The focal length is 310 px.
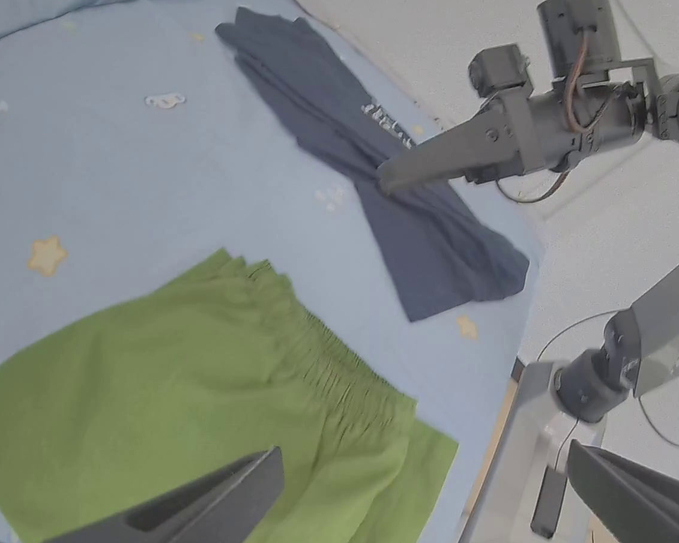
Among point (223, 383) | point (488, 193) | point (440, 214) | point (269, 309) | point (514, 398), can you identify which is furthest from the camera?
point (488, 193)

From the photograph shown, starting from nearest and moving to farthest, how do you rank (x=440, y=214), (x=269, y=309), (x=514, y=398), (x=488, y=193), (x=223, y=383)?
1. (x=223, y=383)
2. (x=269, y=309)
3. (x=514, y=398)
4. (x=440, y=214)
5. (x=488, y=193)

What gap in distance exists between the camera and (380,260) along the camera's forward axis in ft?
1.22

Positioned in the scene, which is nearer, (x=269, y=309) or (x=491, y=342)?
(x=269, y=309)

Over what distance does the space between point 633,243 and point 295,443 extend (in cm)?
76.0

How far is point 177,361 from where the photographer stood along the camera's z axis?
20.2cm

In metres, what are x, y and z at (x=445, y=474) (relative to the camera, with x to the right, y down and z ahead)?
(0.087, 0.186, 0.237)

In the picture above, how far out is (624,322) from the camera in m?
0.25

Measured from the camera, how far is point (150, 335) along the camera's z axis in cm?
20.6

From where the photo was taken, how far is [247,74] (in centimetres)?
45.2

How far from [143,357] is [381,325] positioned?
21.9cm

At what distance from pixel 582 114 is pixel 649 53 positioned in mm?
544

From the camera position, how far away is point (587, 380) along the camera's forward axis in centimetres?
27.5

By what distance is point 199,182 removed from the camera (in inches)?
12.79

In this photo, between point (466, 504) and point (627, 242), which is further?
point (627, 242)

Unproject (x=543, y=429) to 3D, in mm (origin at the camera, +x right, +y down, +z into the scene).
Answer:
(241, 196, 295)

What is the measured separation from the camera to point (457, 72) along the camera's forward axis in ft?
2.02

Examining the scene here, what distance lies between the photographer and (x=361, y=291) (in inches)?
13.29

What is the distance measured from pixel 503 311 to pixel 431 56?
24.11 inches

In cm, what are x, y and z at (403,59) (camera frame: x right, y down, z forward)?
(12.8, -52.7, 68.0)

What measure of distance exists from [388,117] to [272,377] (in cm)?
51.9

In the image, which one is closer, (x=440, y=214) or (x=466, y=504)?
(x=466, y=504)

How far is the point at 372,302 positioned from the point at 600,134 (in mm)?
262
